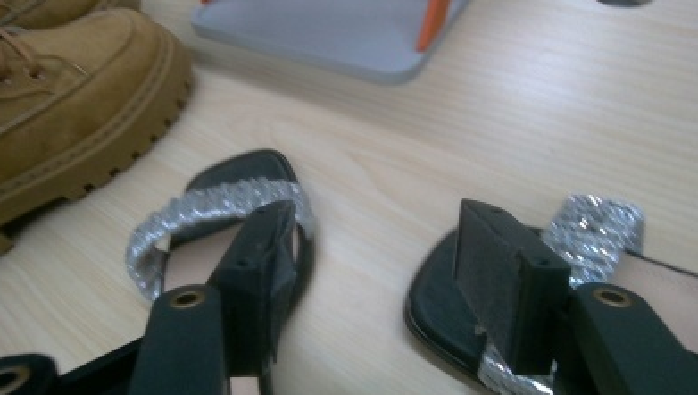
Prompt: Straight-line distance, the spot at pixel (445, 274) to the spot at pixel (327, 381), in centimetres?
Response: 7.6

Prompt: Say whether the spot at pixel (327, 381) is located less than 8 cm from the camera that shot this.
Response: No.

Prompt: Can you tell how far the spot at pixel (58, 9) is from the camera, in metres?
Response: 0.327

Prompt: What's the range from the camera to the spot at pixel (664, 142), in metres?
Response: 0.239

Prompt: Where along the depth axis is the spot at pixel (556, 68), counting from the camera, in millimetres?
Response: 288

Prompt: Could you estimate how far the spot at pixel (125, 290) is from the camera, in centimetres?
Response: 22.4

